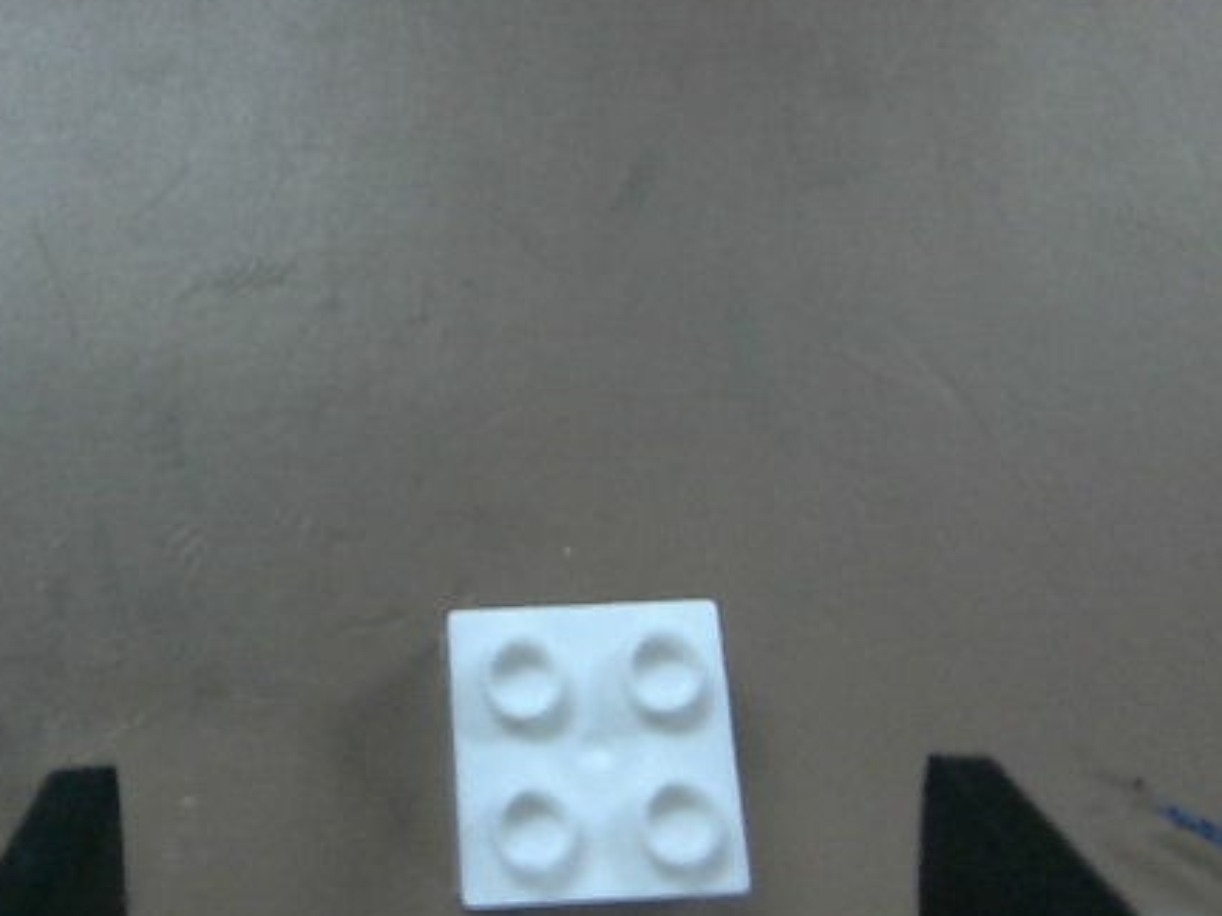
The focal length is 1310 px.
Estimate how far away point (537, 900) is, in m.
0.142
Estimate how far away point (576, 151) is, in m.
0.195
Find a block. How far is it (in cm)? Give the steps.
Location: (596, 772)
Opposite edges: (589, 606), (605, 900)
Span in pixels = √((605 − 589)² + (900 − 606)²) = 294 px
True span ≈ 3.2 cm
Depth = focal length × true span / span in pixels = 1310 × 3.2 / 294 = 14.3 cm
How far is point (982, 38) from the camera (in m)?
0.203
